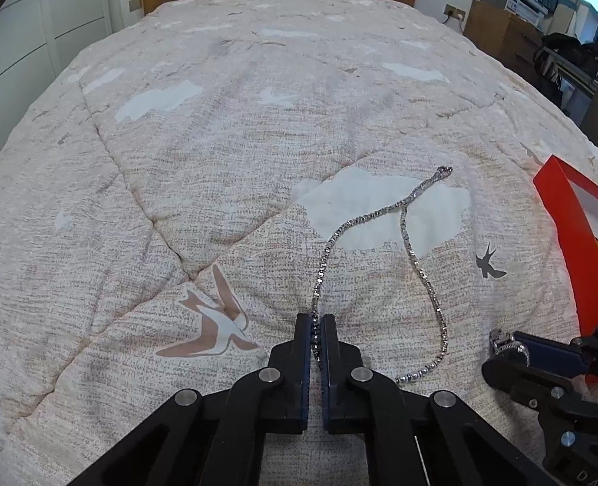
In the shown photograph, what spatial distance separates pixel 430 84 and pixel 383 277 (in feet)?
1.101

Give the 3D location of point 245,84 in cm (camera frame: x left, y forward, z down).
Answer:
(5.7, 23.9, -16.4)

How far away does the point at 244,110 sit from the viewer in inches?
8.06

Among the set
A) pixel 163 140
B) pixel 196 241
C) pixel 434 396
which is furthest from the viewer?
pixel 163 140

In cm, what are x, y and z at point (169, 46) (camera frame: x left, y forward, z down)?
(26.8, 38.5, -40.0)

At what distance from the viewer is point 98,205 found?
14.4 centimetres

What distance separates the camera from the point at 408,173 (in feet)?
0.554

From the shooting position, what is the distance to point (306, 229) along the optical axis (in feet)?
0.451

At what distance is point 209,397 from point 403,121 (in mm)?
251

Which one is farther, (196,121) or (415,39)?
(415,39)

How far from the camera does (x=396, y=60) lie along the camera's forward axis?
360 mm

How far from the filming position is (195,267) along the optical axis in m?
0.123

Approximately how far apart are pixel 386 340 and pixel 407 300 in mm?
23

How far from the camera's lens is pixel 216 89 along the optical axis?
233mm

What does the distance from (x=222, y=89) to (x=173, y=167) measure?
0.411ft

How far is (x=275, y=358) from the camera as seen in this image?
8.9cm

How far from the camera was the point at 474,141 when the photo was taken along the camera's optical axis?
8.15 inches

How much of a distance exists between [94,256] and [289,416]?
0.440 feet

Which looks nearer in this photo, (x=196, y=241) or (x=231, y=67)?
(x=196, y=241)

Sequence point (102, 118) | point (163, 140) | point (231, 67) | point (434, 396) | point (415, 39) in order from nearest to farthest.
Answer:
point (434, 396), point (163, 140), point (102, 118), point (231, 67), point (415, 39)

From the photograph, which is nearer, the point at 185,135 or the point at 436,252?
the point at 436,252

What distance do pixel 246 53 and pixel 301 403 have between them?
0.419 meters

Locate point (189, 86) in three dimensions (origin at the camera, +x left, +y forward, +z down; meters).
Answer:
(0.123, 0.243, -0.174)
